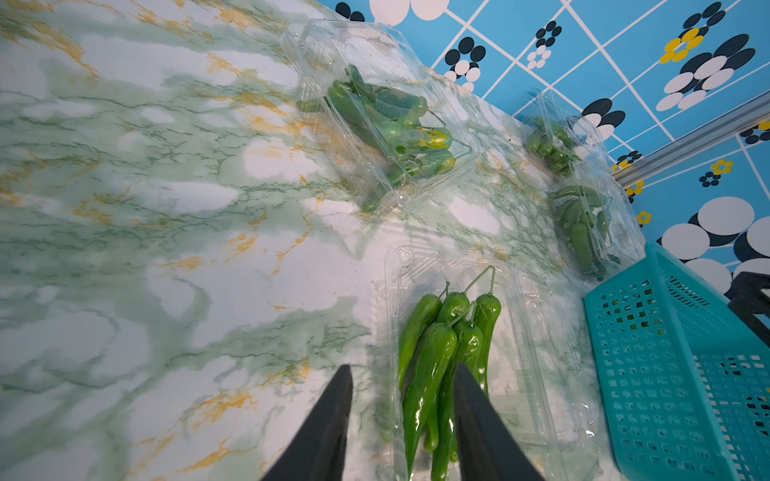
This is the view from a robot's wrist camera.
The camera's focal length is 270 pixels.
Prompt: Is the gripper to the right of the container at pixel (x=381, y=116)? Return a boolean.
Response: True

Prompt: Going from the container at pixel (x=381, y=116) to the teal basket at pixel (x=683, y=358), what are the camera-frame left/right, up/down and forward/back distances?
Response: Right: 11.7 in, down: 8.6 in, forward: 0.8 in.

